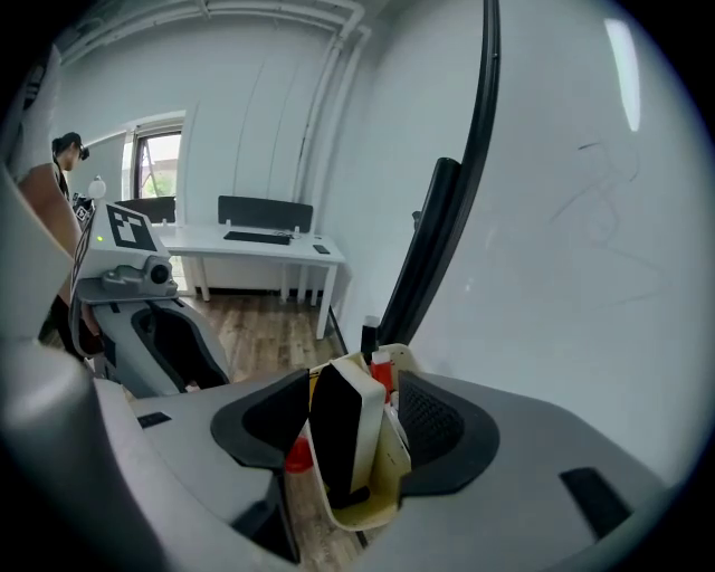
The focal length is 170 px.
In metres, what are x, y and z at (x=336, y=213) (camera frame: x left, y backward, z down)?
(0.179, -1.482, -0.691)

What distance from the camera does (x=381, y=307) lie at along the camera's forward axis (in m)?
0.849

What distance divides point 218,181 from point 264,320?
1.289 m

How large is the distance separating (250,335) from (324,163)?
1572 millimetres

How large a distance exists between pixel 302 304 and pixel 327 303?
625 mm

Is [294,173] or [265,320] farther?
[265,320]

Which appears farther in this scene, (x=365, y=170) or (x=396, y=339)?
(x=365, y=170)

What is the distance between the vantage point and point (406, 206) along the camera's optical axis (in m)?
0.676

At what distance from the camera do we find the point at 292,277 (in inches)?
65.08

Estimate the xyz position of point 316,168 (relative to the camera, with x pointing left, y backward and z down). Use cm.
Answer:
(33.9, -125.1, -103.4)

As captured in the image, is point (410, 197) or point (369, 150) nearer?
point (410, 197)

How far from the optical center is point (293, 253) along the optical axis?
0.972 m

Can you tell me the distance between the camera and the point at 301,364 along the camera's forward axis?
1.152 metres

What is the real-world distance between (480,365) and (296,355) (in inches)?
52.25

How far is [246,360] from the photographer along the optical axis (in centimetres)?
105.2

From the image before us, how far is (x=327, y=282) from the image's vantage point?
3.753ft

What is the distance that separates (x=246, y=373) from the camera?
96.5cm
